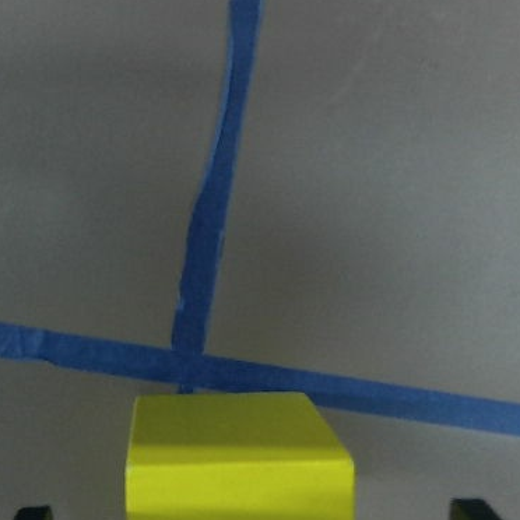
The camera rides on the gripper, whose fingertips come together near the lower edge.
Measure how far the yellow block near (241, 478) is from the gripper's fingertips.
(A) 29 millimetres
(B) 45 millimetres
A
